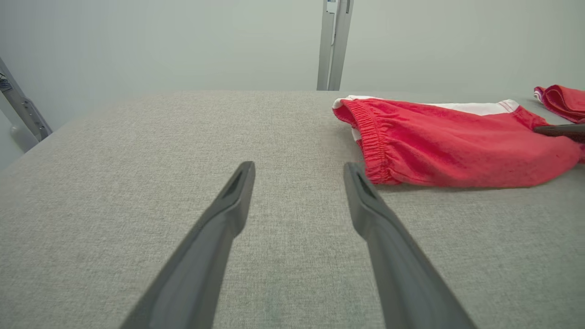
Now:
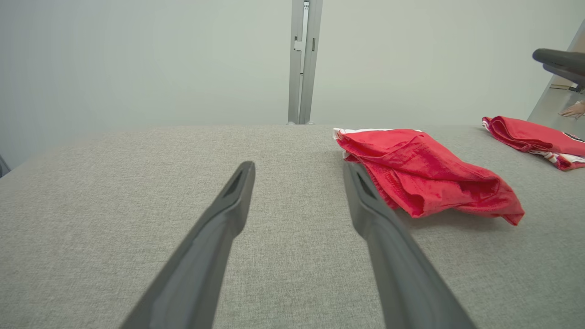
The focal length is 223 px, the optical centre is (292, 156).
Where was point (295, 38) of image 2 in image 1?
[328, 0]
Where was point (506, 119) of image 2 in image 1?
[564, 89]
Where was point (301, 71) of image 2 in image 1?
[333, 35]
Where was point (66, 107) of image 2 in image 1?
[101, 74]
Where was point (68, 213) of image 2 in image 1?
[114, 164]
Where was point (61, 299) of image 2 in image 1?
[112, 240]
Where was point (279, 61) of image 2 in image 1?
[310, 25]
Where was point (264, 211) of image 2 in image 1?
[303, 169]
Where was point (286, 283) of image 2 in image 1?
[329, 236]
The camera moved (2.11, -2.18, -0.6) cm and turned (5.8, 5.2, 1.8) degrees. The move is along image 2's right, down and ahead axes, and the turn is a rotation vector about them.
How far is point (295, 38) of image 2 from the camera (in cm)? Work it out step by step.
Match in image 1: (328, 0)
Lens distortion: small
With the camera's turn undone = (328, 0) rotated by (-5.8, -5.2, -1.8) degrees = (302, 32)
Disparity in x = 302 - 295 = 7 px, too small to triangulate
Depth ≈ 63.3 cm
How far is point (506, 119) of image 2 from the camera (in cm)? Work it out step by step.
Match in image 1: (564, 89)
Lens distortion: too large to triangulate
Depth ≈ 43.4 cm
